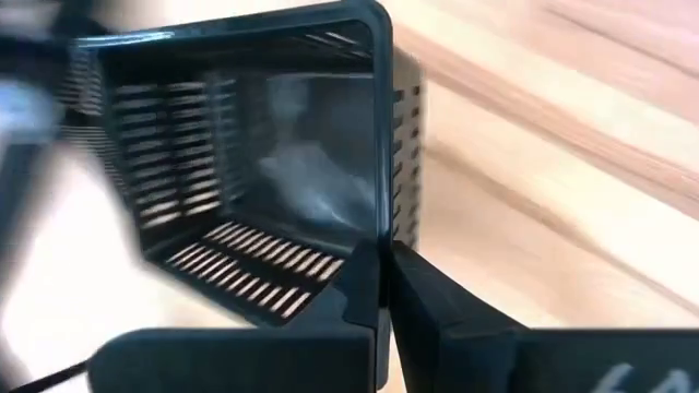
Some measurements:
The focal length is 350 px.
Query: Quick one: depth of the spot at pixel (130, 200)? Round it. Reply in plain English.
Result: That's 18 cm.
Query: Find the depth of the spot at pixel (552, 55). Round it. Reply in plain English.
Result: Its depth is about 23 cm.
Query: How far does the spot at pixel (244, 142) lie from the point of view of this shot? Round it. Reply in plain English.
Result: Around 21 cm.
